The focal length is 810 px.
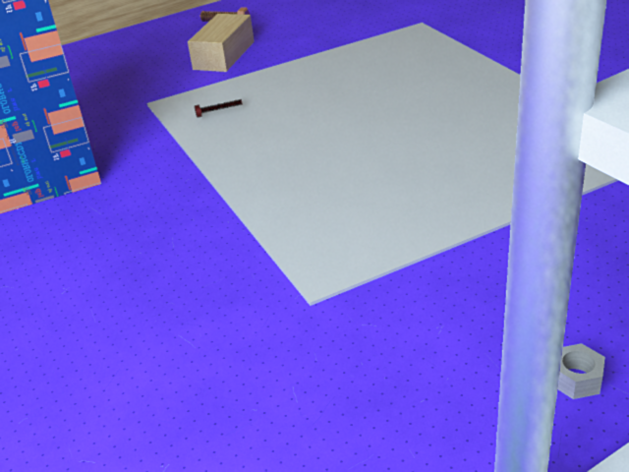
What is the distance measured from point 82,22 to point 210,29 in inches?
10.95

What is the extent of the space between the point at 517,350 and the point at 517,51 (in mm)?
563

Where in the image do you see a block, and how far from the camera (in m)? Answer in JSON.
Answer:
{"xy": [221, 42], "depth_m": 0.793}

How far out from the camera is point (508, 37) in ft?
2.68

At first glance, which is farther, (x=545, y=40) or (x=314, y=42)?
(x=314, y=42)

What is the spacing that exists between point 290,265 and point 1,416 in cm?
19.9

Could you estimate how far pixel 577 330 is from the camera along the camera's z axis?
473mm

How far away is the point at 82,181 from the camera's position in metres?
0.65

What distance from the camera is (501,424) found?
1.035 feet

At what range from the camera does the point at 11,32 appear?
1.857ft

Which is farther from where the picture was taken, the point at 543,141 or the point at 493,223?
the point at 493,223

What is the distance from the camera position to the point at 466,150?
642 millimetres

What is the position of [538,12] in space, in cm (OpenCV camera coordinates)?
(6.0, -6.0, 21.5)

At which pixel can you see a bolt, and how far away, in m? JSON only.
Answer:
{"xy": [215, 107], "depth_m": 0.728}

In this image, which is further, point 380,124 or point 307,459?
point 380,124

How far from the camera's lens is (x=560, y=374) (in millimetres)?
430

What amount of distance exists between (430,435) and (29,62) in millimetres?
385

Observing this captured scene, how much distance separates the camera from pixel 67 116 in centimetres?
61.4

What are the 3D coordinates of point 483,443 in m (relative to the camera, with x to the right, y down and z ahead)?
(0.086, 0.106, 0.413)

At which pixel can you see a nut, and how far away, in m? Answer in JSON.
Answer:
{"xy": [584, 363], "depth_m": 0.444}
